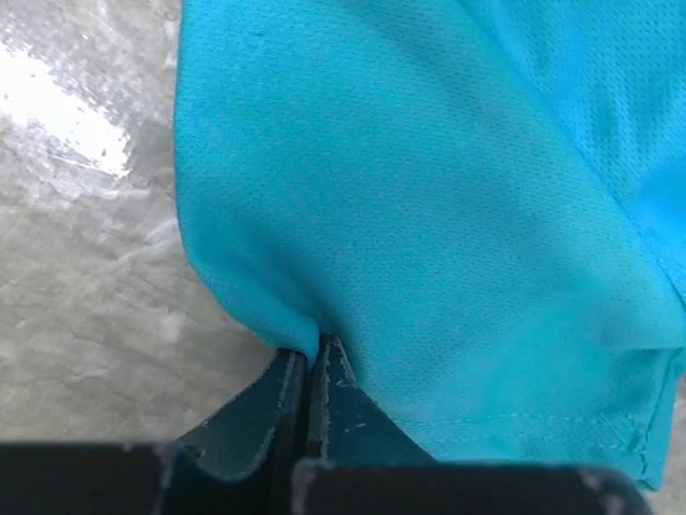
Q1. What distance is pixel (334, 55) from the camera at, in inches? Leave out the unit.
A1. 5.0

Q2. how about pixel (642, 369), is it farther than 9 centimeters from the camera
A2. Yes.

